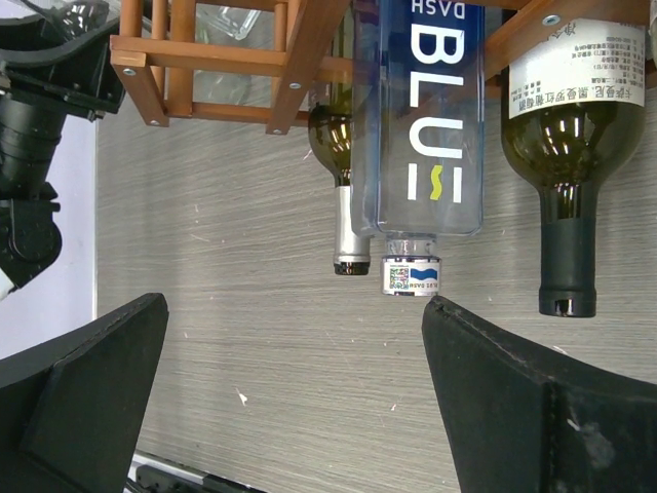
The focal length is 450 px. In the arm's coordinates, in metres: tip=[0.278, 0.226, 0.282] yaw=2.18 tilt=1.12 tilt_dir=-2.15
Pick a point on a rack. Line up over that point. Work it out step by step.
Rack: pixel (146, 57)
Going straight down, the gripper lands at: (494, 302)
Gap right in the image ≈ -0.132 m
Gap up in the image ≈ 0.148 m
Image right, in the arm's axes = (cos(yaw), sin(yaw)) = (cos(2.18), sin(2.18)) = (-0.572, 0.820)
Image up, in the arm's axes = (-sin(yaw), cos(yaw)) = (-0.820, -0.572)
Move = gap right × image right + gap up × image up = -0.132 × (-0.572, 0.820) + 0.148 × (-0.820, -0.572) = (-0.046, -0.193) m
New position = tip + move = (0.278, 0.226) + (-0.046, -0.193) = (0.232, 0.033) m
Length of the move = √((-0.046)² + (-0.193)²) = 0.198 m
Lined up before moving (within 0.02 m)? 0.198 ≥ 0.02, so no
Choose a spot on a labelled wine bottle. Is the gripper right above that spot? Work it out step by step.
Labelled wine bottle: pixel (572, 91)
Going straight down, the gripper lands at: (494, 302)
Gap right in the image ≈ 0.074 m
Gap up in the image ≈ 0.112 m
Image right, in the arm's axes = (cos(yaw), sin(yaw)) = (cos(2.18), sin(2.18)) = (-0.572, 0.820)
Image up, in the arm's axes = (-sin(yaw), cos(yaw)) = (-0.820, -0.572)
Move = gap right × image right + gap up × image up = 0.074 × (-0.572, 0.820) + 0.112 × (-0.820, -0.572) = (-0.134, -0.003) m
New position = tip + move = (0.278, 0.226) + (-0.134, -0.003) = (0.144, 0.223) m
Length of the move = √((-0.134)² + (-0.003)²) = 0.134 m
Lined up (within 0.02 m)? 0.134 ≥ 0.02, so no
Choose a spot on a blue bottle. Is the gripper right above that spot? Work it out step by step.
Blue bottle: pixel (418, 50)
Going straight down, the gripper lands at: (494, 302)
Gap right in the image ≈ 0.013 m (as if seen from straight overhead; perspective puts the point's pixel left of the landing spot)
Gap up in the image ≈ 0.130 m
Image right, in the arm's axes = (cos(yaw), sin(yaw)) = (cos(2.18), sin(2.18)) = (-0.572, 0.820)
Image up, in the arm's axes = (-sin(yaw), cos(yaw)) = (-0.820, -0.572)
Move = gap right × image right + gap up × image up = 0.013 × (-0.572, 0.820) + 0.130 × (-0.820, -0.572) = (-0.114, -0.064) m
New position = tip + move = (0.278, 0.226) + (-0.114, -0.064) = (0.164, 0.162) m
Length of the move = √((-0.114)² + (-0.064)²) = 0.131 m
Lined up (within 0.02 m)? 0.131 ≥ 0.02, so no
